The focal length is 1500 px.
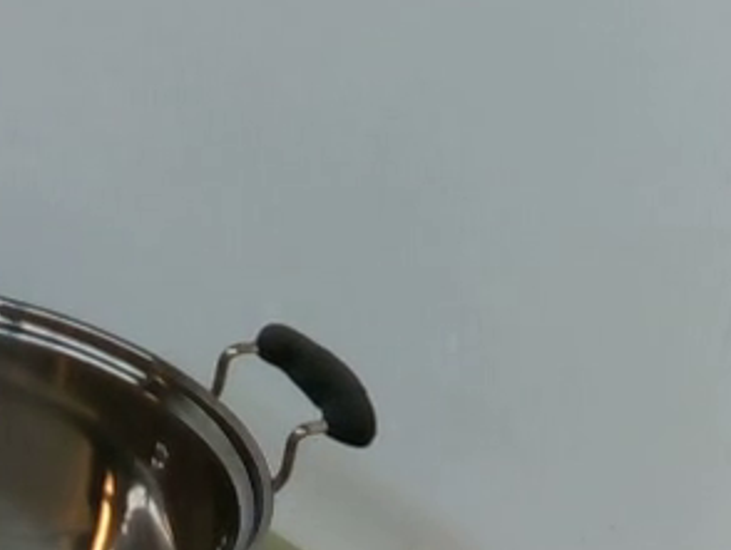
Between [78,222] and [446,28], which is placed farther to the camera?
[78,222]

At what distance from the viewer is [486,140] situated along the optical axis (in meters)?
0.646

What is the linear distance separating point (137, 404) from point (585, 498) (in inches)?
7.69

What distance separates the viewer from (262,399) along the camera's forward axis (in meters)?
0.762

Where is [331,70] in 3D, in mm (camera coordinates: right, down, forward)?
(-15, -92, 692)

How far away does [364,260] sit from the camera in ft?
2.303

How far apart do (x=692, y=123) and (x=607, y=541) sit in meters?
0.188

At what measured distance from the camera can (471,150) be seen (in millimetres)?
652

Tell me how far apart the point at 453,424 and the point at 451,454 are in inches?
0.59

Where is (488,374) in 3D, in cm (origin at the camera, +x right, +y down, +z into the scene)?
(5.5, 4.4, 67.1)

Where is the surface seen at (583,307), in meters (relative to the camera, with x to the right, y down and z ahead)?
(0.092, 0.013, 0.631)

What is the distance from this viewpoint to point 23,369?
617 mm

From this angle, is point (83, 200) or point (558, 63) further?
point (83, 200)

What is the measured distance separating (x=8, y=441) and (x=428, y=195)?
0.205m

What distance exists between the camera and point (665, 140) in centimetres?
59.2

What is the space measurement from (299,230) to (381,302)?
2.19 inches

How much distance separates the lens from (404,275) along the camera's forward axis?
689 millimetres

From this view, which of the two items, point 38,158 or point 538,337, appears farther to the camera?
point 38,158

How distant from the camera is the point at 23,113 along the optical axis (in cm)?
82.2

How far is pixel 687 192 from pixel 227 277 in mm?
259

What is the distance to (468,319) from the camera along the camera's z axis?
0.671m
